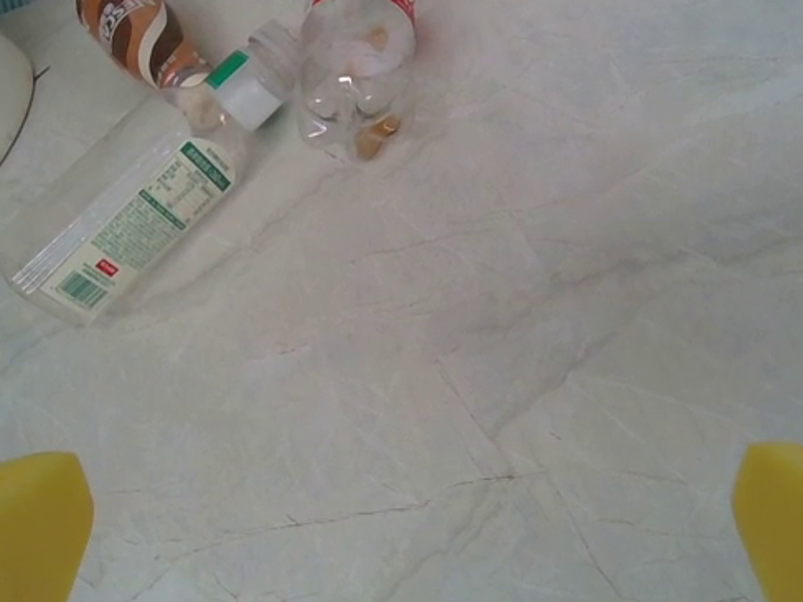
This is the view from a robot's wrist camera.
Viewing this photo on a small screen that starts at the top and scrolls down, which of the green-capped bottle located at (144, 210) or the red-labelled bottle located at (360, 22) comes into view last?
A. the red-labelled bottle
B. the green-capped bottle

B. the green-capped bottle

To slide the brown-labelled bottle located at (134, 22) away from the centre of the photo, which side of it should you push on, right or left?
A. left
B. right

B. right

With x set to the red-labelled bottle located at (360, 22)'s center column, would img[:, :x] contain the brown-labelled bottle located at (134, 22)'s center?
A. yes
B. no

A. yes

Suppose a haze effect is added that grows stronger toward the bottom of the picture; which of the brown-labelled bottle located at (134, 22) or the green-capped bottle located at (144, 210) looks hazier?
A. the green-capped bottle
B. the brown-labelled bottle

A. the green-capped bottle

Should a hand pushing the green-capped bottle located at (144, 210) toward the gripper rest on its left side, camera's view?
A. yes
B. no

A. yes

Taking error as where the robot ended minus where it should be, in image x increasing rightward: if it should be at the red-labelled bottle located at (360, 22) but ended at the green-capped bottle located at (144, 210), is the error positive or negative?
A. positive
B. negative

B. negative

